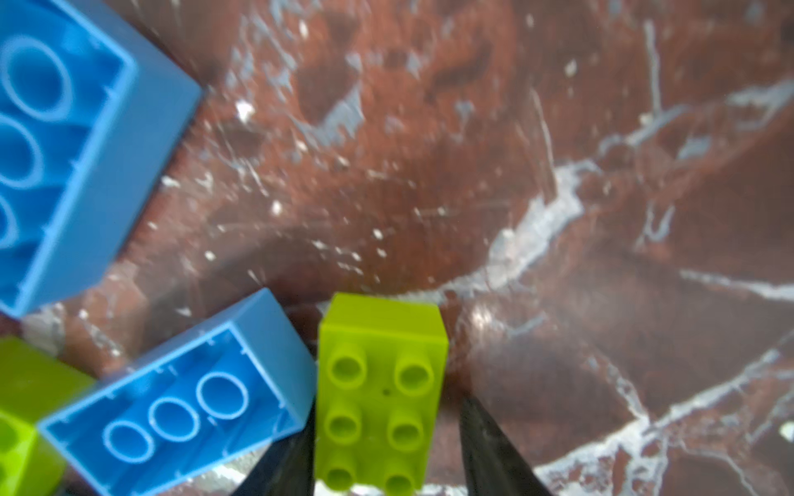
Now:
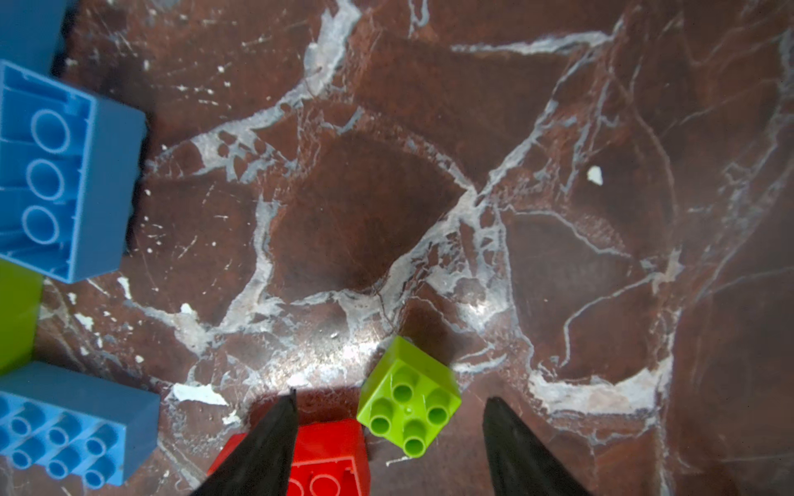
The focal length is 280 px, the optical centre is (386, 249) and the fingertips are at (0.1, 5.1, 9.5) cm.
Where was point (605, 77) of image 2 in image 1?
out of view
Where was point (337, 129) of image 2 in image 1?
[508, 330]
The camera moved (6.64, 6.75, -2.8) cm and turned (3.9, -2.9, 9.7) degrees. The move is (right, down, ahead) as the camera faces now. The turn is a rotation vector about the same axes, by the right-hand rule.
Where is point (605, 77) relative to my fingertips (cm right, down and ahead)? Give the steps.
Same point in image 1: out of view, so can't triangulate
Estimated depth ≈ 10.5 cm
Right of the camera ≈ 8.2 cm
Down from the camera ≈ -6.1 cm
Offset = (right, down, depth) − fingertips = (8.2, -6.1, 10.5) − (0.1, 5.1, 9.5) = (8.1, -11.2, 1.0) cm
Between the fingers? no
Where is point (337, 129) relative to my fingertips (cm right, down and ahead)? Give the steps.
Same point in image 1: (508, 330)
Lens distortion: small
Corrected for the turn = (508, 330) rotated by (-3.9, 2.9, -9.7) degrees = (542, 329)
Parallax in x = 542 − 337 = 205 px
Pixels from centre = 542 − 386 = 156 px
Depth = (focal length × move right − pixels from centre × move ahead) ÷ parallax = (280 × 6.64 − 156 × (-2.8)) ÷ 205 = (1859.2 − (-436.8)) ÷ 205 = 2296 ÷ 205 = 11.2 cm
Right of the camera ≈ -2.0 cm
Down from the camera ≈ -4.5 cm
Offset = (right, down, depth) − fingertips = (-2.0, -4.5, 11.2) − (0.1, 5.1, 9.5) = (-2.1, -9.6, 1.7) cm
Between the fingers? no
